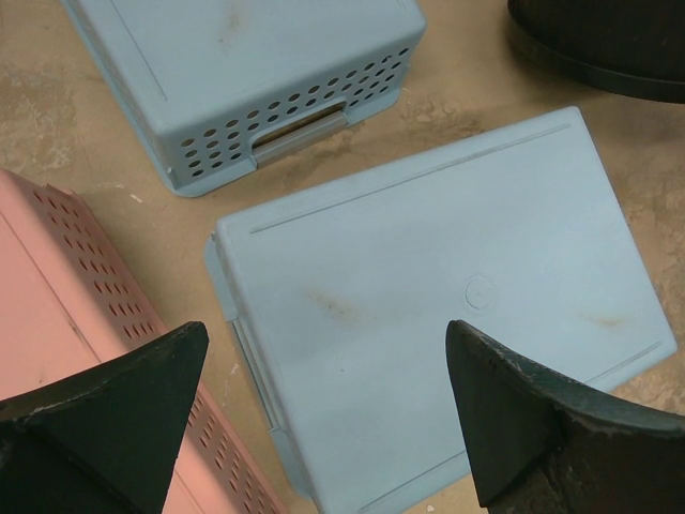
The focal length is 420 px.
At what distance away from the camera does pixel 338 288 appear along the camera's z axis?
236 millimetres

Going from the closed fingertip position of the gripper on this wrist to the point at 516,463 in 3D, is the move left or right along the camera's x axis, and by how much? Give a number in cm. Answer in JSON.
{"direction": "right", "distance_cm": 4.4}

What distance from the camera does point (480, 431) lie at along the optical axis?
111 millimetres

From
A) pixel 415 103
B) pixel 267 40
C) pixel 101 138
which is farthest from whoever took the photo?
pixel 415 103

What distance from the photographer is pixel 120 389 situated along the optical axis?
0.092 metres

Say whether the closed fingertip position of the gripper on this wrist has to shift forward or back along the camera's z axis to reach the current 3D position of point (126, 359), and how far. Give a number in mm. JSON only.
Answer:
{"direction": "back", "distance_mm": 44}

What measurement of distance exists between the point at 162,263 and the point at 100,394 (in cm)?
22.6

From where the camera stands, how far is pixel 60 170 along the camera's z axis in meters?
0.286

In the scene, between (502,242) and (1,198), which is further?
(502,242)

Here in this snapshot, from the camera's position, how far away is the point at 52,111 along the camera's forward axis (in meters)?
0.289

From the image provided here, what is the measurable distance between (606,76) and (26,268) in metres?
0.356

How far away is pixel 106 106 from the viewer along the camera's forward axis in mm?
298

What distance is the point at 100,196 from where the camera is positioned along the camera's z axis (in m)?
0.290

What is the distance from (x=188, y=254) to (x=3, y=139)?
0.471ft

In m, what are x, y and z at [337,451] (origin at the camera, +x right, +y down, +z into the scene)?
(-0.006, 0.104, 0.226)

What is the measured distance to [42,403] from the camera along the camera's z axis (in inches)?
3.07

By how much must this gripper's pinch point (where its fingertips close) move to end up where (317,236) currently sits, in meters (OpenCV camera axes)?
(-0.009, -0.039, 0.088)

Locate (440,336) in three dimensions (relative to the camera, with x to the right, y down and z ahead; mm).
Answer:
(55, 45, 246)

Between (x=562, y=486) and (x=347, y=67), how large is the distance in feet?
0.825

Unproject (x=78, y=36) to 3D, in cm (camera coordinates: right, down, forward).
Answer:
(-19.6, -16.3, 30.0)

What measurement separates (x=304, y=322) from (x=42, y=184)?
0.211 m

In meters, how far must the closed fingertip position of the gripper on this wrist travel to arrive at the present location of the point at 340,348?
0.088

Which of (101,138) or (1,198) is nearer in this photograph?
(1,198)

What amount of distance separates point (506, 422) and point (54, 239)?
0.731 feet

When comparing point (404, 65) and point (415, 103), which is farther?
point (415, 103)

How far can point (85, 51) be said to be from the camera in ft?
0.982

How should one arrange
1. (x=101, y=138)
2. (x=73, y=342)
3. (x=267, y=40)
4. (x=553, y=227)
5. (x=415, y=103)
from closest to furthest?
(x=73, y=342) < (x=267, y=40) < (x=553, y=227) < (x=101, y=138) < (x=415, y=103)
